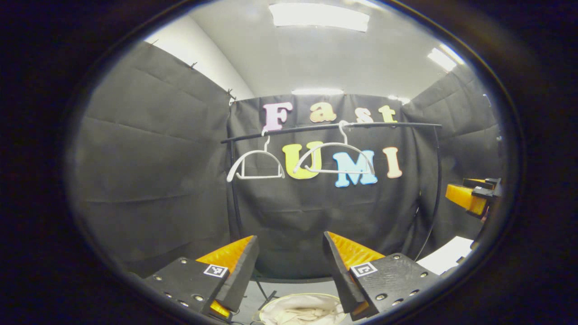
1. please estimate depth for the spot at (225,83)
The camera is 1779 millimeters from the spot at (225,83).
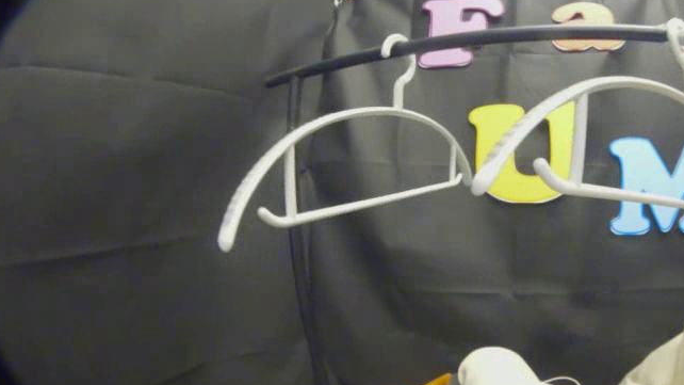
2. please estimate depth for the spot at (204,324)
The camera is 788 millimeters from the spot at (204,324).
